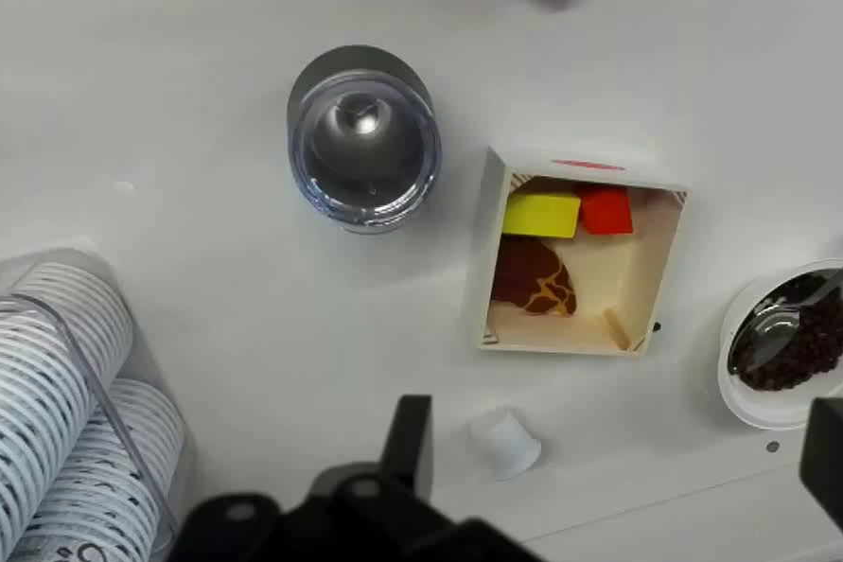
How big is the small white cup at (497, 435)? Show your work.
True size: about 6.1 cm
Opposite edges: (481, 413), (524, 470)
Apparent size = sqrt((524 - 481)^2 + (470 - 413)^2) = 71 px
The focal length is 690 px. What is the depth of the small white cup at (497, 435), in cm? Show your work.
Distance from the camera = focal length * true size / apparent size = 690 * 6.1 / 71 = 59.3 cm
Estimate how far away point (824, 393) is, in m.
0.63
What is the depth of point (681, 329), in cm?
59.2
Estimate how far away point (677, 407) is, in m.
0.63
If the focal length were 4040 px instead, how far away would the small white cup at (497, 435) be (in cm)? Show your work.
Distance from the camera = focal length * true size / apparent size = 4040 * 6.1 / 71 = 347.1 cm
